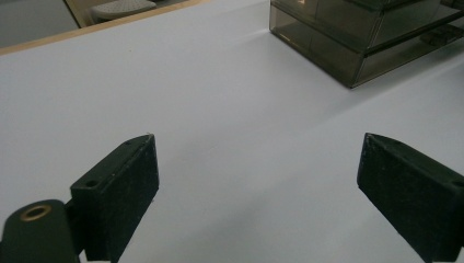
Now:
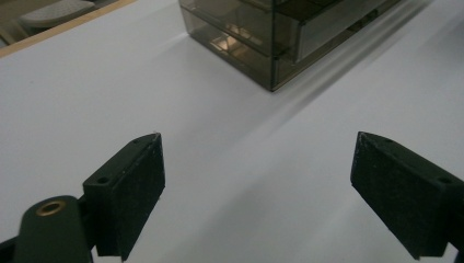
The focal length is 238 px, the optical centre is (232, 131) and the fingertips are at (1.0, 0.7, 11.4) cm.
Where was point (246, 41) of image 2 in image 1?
[338, 38]
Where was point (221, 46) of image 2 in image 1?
[305, 43]
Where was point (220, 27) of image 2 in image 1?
[310, 24]
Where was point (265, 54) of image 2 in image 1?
[356, 50]
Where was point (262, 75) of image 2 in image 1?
[344, 72]
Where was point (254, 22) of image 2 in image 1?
[352, 20]
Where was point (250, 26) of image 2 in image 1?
[345, 24]
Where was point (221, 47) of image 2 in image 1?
[305, 44]
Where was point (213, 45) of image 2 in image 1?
[296, 42]
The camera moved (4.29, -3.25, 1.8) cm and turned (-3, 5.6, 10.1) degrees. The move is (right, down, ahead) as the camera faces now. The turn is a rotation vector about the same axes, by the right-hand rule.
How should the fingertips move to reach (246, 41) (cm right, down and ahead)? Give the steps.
In image 1: (338, 38)
Lens distortion: small
Corrected for the turn = (338, 38) rotated by (3, -5.6, -10.1) degrees = (295, 12)
Disparity in x = 295 − 246 = 49 px
Pixels from centre = 295 − 232 = 63 px
Depth = (focal length × move right − pixels from centre × move ahead) ÷ disparity = (238 × 4.29 − 63 × 1.8) ÷ 49 = (1021.02 − 113.4) ÷ 49 = 907.62 ÷ 49 = 18.5 cm
Right of the camera = (x − centre x) × depth ÷ focal length = (246 − 232) × 18.5 ÷ 238 = 1.1 cm
Down from the camera = (y − centre y) × depth ÷ focal length = (41 − 131) × 18.5 ÷ 238 = -7.0 cm
Offset = (right, down, depth) − fingertips = (1.1, -7.0, 18.5) − (1.0, 0.7, 11.4) = (0.1, -7.7, 7.1) cm
Is that point where the fingertips would close? no
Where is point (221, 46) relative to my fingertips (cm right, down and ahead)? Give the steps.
In image 1: (305, 43)
Lens distortion: small
Corrected for the turn = (305, 43) rotated by (3, -5.6, -10.1) degrees = (264, 21)
Disparity in x = 264 − 221 = 43 px
Pixels from centre = 264 − 232 = 32 px
Depth = (focal length × move right − pixels from centre × move ahead) ÷ disparity = (238 × 4.29 − 32 × 1.8) ÷ 43 = (1021.02 − 57.6) ÷ 43 = 963.42 ÷ 43 = 22.4 cm
Right of the camera = (x − centre x) × depth ÷ focal length = (221 − 232) × 22.4 ÷ 238 = -1.0 cm
Down from the camera = (y − centre y) × depth ÷ focal length = (46 − 131) × 22.4 ÷ 238 = -8.0 cm
Offset = (right, down, depth) − fingertips = (-1.0, -8.0, 22.4) − (1.0, 0.7, 11.4) = (-2.0, -8.7, 11.0) cm
Is that point where the fingertips would close? no
